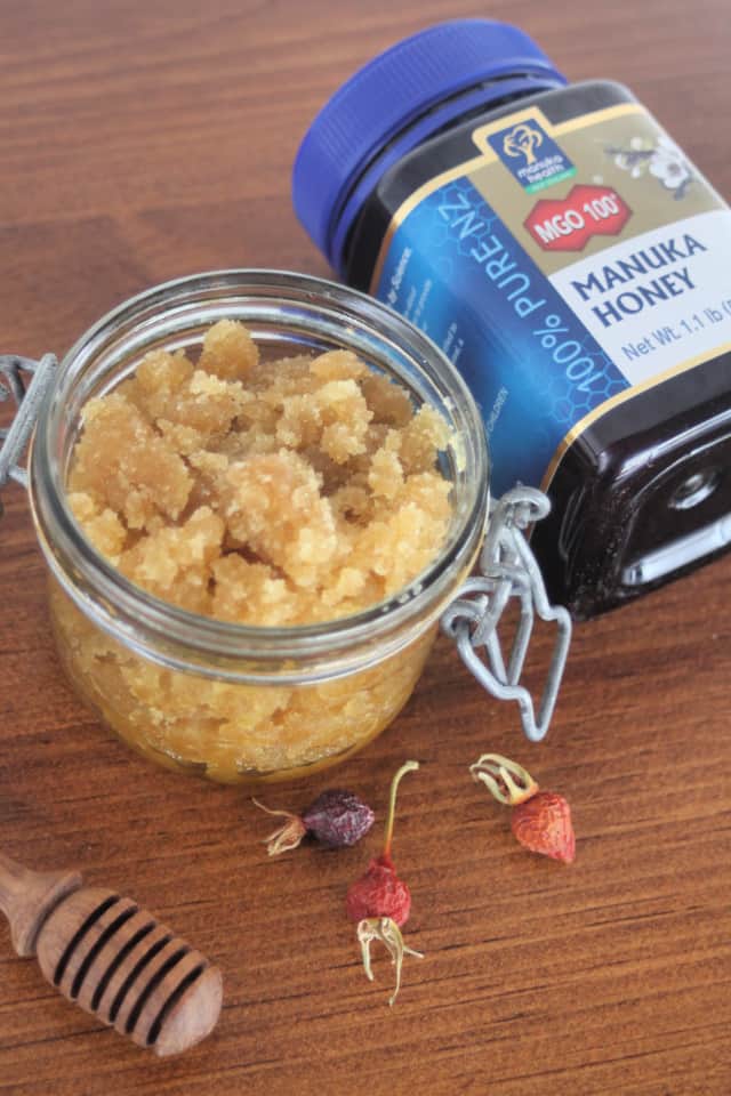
Please verify whether the lens is less than 50 centimeters from the glass jar rim at (209, 631). (Y/N)
Answer: Y
Distance of point (251, 240) relative to the glass jar at (210, 658)? Measure in cm. Roughly is fine.
Answer: 17 centimeters
For the glass jar at (210, 658) and point (436, 739), whose distance to the camera is larger?
Answer: point (436, 739)
what is distance of the blue jar lid at (404, 113) to the camera
Measure in cm. Roughly is fine.
Answer: 47 centimeters
Distance from camera to the metal clasp at (491, 603): does it exceed 100 centimeters? (Y/N)
Answer: N
